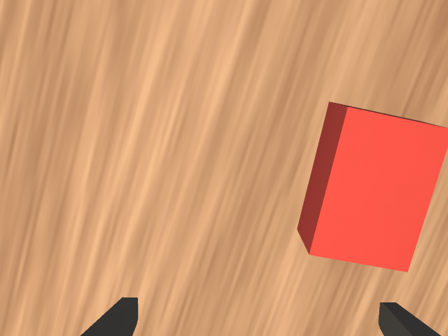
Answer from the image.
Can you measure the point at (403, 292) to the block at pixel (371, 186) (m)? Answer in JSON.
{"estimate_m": 0.06}
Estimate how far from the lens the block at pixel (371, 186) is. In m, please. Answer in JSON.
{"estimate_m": 0.13}
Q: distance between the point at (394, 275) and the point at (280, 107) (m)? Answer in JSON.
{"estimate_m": 0.08}
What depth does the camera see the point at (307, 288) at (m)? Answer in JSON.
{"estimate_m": 0.17}
